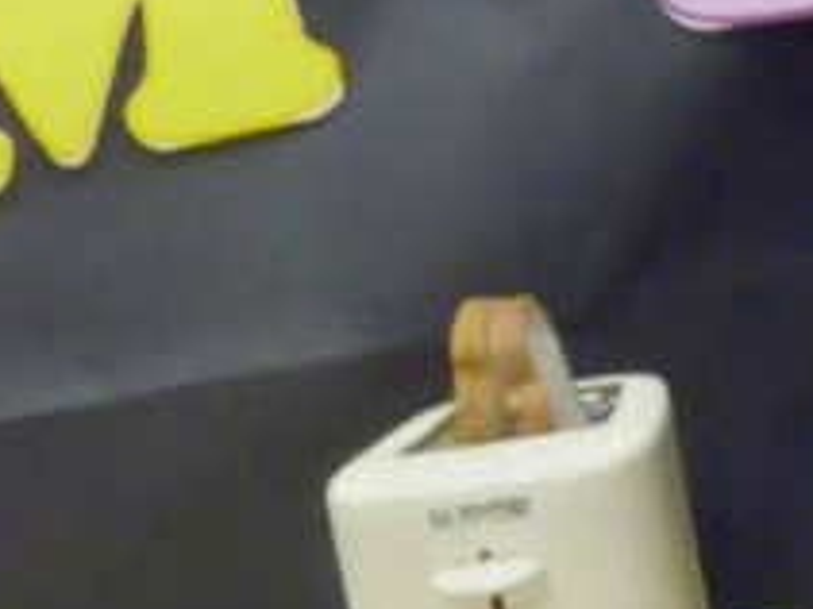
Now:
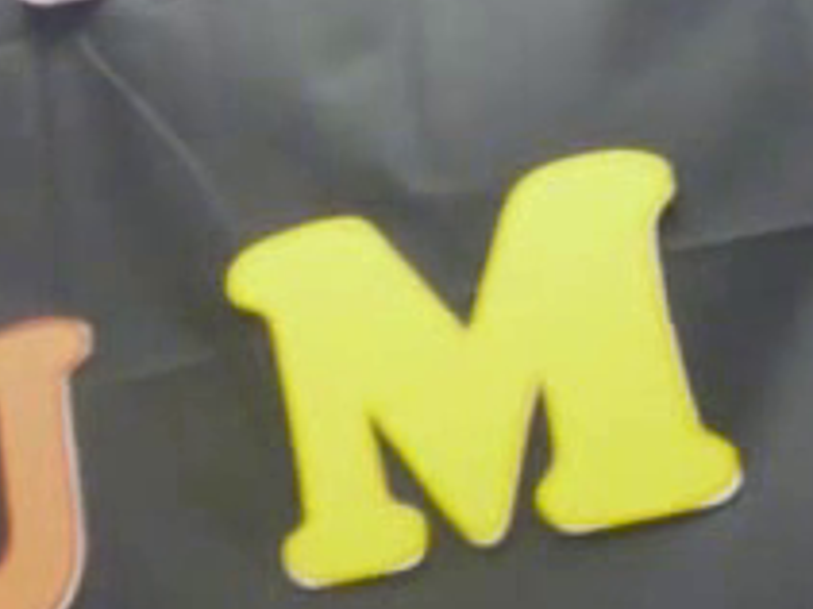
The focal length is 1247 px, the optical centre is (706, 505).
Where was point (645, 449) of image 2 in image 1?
[241, 58]
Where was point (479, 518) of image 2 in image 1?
[66, 137]
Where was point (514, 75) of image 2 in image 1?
out of view
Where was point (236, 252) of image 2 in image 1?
out of view
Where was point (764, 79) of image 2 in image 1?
out of view
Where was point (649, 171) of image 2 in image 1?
out of view
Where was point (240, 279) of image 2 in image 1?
out of view
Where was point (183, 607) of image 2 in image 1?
out of view
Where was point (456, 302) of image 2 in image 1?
out of view
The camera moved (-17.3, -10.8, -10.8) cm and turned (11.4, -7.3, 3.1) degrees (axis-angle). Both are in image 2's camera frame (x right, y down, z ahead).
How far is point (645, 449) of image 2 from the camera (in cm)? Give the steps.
Match in image 1: (241, 58)
Lens distortion: too large to triangulate
Depth ≈ 89.2 cm
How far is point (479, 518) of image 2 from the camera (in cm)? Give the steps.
Match in image 1: (66, 137)
Lens distortion: too large to triangulate
Depth ≈ 89.2 cm
